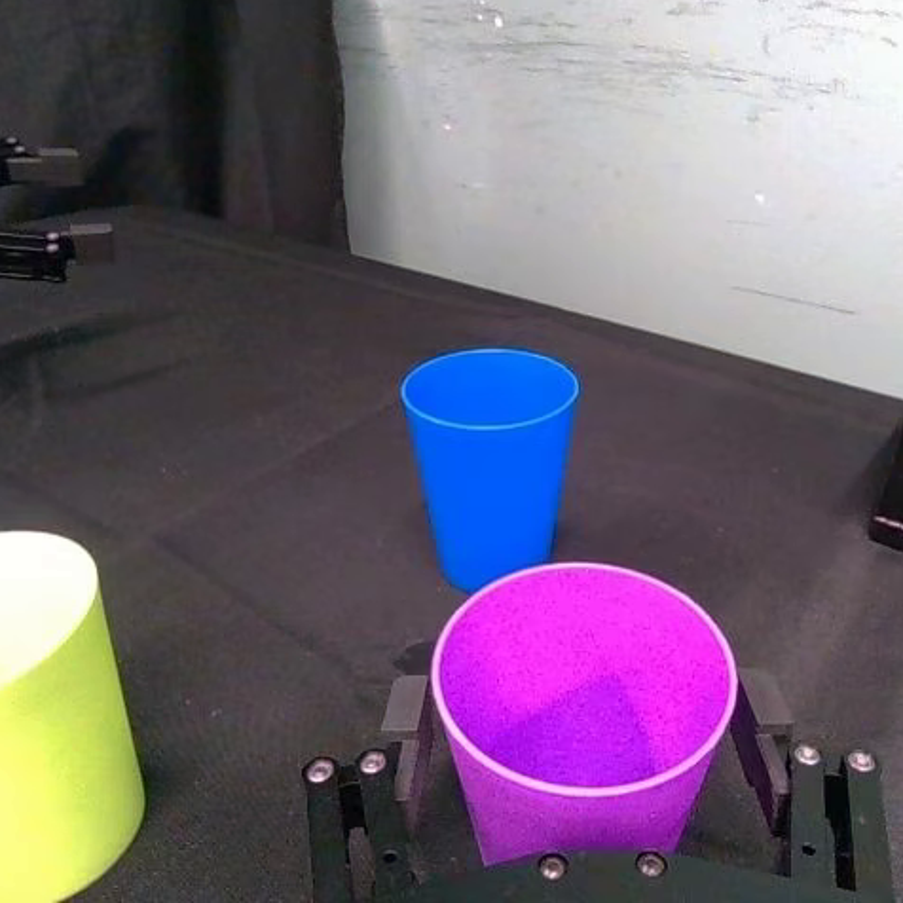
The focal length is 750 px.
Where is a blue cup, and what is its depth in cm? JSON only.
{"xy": [492, 465], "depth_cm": 25.1}
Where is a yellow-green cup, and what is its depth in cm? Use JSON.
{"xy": [6, 721], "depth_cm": 15.2}
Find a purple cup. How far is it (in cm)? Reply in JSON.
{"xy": [583, 704], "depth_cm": 20.1}
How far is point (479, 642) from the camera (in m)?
0.18
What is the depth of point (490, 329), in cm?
52.6
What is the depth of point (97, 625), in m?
0.17
